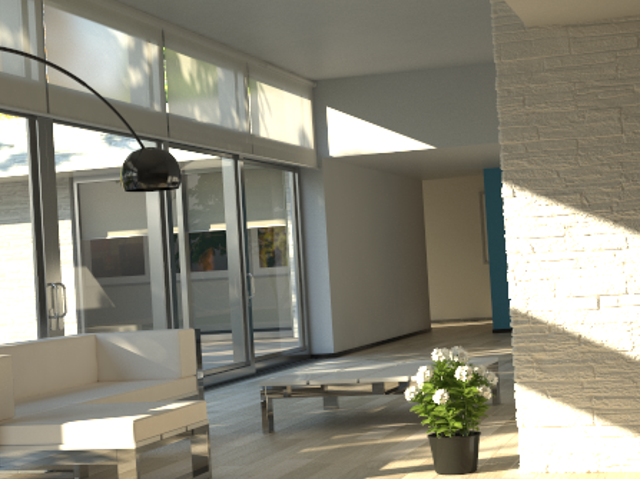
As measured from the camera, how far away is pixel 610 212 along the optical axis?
5.42 m

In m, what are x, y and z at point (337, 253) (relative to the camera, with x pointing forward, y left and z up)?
(14.23, -0.20, -0.16)

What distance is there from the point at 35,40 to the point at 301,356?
19.9ft

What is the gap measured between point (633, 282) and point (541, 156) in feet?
2.21

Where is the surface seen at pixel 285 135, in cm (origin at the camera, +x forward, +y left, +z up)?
(1300, 35, 107)

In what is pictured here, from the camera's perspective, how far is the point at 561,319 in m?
5.48

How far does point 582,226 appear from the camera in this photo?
5457 millimetres

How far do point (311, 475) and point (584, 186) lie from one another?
5.98ft

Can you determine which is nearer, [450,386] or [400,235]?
[450,386]

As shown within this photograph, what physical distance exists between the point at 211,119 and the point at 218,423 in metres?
3.69

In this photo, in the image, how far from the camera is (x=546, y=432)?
5.50 m

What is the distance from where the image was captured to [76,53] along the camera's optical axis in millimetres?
8906

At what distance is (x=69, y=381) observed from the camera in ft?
23.7

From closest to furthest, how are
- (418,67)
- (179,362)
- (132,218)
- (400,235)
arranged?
(179,362) < (132,218) < (418,67) < (400,235)

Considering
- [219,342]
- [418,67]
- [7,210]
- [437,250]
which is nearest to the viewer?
[7,210]

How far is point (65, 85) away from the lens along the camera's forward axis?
28.6 feet

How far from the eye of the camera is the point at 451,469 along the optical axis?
5601 mm

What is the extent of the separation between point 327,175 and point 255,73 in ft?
6.94

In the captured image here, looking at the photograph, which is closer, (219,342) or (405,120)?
(219,342)

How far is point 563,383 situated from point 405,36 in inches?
260

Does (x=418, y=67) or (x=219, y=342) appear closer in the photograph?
(x=219, y=342)

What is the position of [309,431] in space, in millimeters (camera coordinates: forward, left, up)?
(7535, 58, -1138)

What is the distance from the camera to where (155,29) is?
10.2 m
